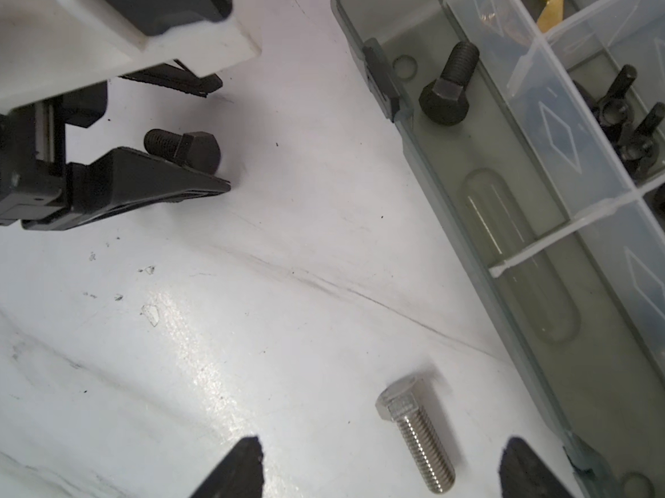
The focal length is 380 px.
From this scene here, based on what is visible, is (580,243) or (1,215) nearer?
(1,215)

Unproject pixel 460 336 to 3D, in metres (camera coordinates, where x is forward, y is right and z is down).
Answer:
(0.201, 0.070, 0.044)

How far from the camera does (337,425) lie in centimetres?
20.7

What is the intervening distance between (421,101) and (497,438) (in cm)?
17.4

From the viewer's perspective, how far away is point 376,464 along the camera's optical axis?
20.0 cm

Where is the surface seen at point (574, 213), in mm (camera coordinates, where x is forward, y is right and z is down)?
(187, 127, -18)

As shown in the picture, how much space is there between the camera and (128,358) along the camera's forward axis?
238 mm

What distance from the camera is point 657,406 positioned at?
0.566ft

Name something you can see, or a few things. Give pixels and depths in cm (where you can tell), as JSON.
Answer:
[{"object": "silver bolt", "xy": [416, 440], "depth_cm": 18.2}, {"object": "clear dividers", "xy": [644, 278]}, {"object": "box", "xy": [444, 165]}]

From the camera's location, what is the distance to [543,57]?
158mm

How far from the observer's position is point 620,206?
0.15m

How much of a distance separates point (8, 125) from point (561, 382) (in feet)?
0.83

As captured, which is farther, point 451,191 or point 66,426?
point 66,426

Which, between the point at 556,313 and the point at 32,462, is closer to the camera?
the point at 556,313

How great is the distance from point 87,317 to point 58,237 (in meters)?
0.05

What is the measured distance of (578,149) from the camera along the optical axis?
6.39 inches

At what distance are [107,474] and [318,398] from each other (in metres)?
0.12

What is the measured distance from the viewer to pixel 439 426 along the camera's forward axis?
0.642 feet
